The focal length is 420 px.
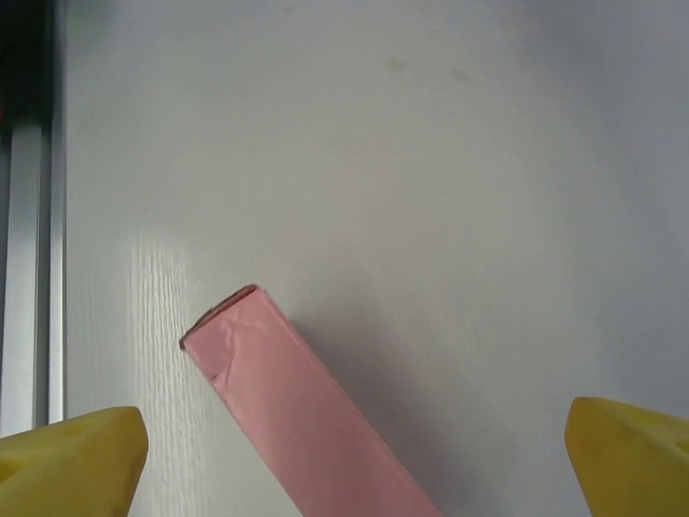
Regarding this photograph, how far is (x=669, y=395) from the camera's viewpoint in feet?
0.865

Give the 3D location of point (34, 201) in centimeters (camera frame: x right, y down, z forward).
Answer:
(-22.7, -4.1, 30.3)

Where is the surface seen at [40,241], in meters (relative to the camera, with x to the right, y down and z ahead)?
(-0.217, -0.012, 0.295)

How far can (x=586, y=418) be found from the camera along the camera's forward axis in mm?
87

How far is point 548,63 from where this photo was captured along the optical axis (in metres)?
0.341

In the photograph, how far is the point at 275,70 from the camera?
1.119 feet

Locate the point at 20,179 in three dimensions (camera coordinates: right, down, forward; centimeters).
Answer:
(-24.2, -5.9, 30.8)

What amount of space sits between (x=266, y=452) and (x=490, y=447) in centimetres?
16.0

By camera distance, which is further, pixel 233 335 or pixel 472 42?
pixel 472 42

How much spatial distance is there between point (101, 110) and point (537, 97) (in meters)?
0.347

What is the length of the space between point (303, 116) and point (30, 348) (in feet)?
0.812

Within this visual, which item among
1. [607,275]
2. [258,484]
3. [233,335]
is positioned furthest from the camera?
[607,275]

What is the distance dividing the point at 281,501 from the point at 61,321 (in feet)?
0.613

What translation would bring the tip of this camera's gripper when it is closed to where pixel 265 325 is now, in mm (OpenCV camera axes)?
(-34, -8, 76)

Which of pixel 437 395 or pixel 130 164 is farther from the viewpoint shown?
pixel 130 164

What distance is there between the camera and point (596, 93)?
1.088 feet

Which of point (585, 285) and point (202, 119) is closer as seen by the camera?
point (585, 285)

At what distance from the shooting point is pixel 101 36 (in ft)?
1.165

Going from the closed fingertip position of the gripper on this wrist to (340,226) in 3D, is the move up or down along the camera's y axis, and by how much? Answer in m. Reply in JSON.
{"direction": "up", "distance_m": 0.058}

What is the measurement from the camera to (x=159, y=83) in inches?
13.35

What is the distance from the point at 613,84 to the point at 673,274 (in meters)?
0.158

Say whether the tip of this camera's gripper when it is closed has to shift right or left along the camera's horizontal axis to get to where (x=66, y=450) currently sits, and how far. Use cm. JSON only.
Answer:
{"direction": "left", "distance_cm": 4.9}

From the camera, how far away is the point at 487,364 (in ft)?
0.887

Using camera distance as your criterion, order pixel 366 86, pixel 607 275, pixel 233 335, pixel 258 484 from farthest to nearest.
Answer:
pixel 366 86
pixel 607 275
pixel 258 484
pixel 233 335

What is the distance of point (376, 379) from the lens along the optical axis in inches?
10.56

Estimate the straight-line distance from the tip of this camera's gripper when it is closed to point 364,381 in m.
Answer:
0.180

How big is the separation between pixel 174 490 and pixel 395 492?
0.542 ft
